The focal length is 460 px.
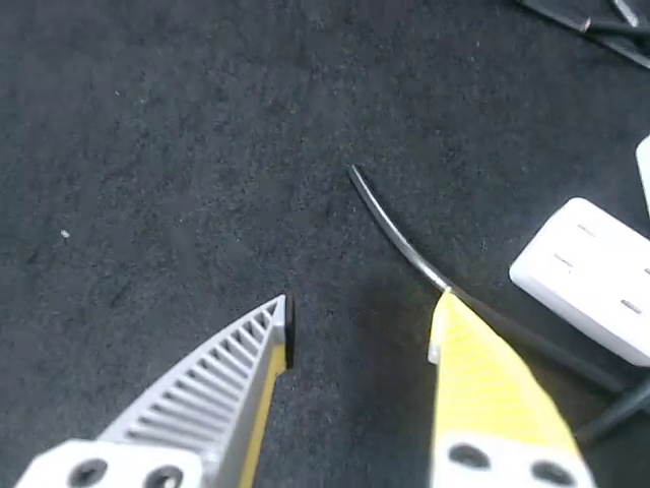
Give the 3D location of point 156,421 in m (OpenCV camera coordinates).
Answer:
(-0.028, 0.033, 0.084)

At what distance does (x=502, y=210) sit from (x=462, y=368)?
0.08 meters

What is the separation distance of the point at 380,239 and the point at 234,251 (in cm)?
5.4

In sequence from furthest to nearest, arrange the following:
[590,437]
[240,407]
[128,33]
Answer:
[128,33] → [590,437] → [240,407]

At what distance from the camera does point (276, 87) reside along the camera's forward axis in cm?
18.6

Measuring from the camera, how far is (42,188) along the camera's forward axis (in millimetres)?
188

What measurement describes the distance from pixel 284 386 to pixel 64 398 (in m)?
0.08

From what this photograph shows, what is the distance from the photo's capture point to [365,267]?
0.540 ft

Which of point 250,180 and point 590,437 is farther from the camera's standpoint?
point 250,180

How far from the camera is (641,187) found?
0.525 ft

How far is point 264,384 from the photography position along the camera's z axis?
10.4cm

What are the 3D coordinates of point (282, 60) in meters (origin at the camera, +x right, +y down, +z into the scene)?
(-0.013, -0.073, 0.188)

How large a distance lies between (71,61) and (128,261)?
95 mm

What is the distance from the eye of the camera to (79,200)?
18.4 centimetres

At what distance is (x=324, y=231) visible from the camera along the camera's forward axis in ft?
0.56

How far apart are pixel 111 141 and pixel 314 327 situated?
4.41 inches

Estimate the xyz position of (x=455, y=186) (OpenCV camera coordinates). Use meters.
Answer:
(0.051, -0.019, 0.168)

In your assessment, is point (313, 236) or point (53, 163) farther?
point (53, 163)

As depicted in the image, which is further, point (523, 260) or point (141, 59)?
point (141, 59)

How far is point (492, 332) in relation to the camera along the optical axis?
0.11 metres

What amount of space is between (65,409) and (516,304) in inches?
6.37

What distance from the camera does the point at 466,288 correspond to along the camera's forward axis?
0.16 m

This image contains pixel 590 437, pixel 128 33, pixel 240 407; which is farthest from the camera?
pixel 128 33
